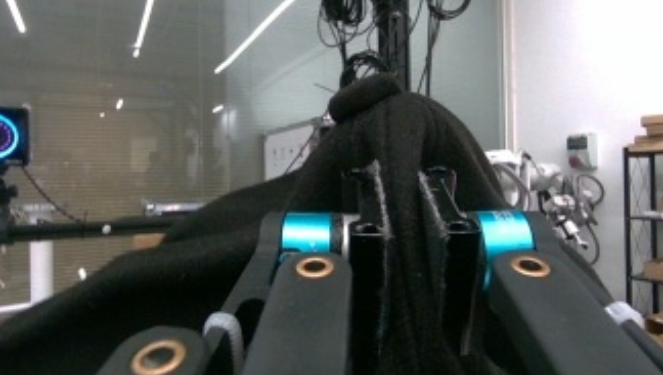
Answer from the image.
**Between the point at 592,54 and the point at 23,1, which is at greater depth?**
It would be the point at 592,54.

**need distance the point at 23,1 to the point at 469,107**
Roughly 9.3 feet in a straight line.

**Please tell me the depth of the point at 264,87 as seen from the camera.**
It's about 8.8 feet away.

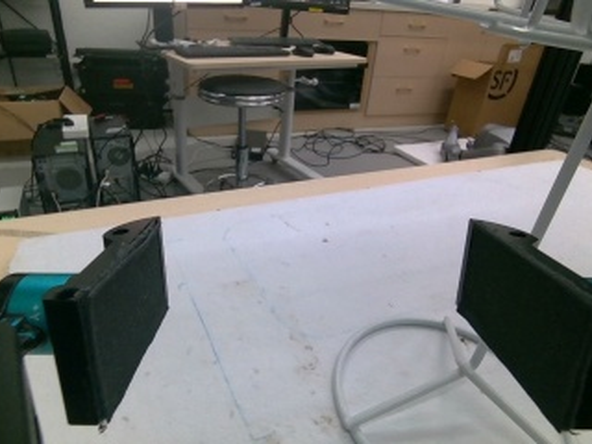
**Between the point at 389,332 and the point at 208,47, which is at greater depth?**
It would be the point at 208,47.

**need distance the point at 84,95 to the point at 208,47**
Roughly 4.7 feet in a straight line.

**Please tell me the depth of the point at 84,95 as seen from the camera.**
It's about 8.1 feet away.

